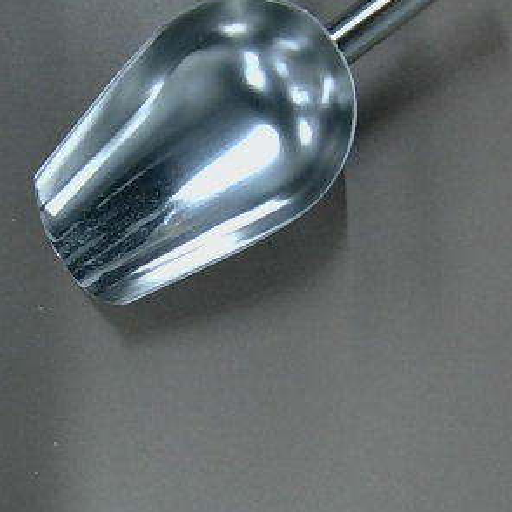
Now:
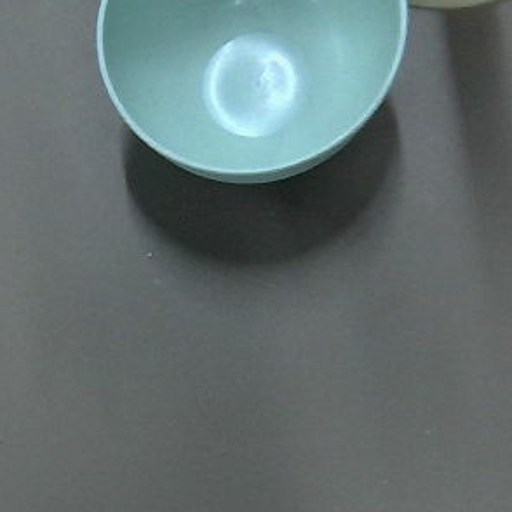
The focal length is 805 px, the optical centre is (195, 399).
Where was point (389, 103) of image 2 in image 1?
out of view
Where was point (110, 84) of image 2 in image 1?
out of view
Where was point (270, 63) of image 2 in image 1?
out of view
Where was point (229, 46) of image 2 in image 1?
out of view
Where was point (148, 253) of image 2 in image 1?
out of view
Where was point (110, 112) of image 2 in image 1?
out of view
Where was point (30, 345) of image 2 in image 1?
out of view
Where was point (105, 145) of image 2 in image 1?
out of view
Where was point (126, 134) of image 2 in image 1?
out of view
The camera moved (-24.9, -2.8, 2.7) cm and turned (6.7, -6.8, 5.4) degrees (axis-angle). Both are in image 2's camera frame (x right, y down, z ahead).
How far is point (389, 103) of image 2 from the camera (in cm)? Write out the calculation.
Same point in image 1: out of view, so can't triangulate
Estimated depth ≈ 39.1 cm
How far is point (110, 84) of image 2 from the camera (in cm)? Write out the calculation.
Same point in image 1: out of view, so can't triangulate
Estimated depth ≈ 35.1 cm
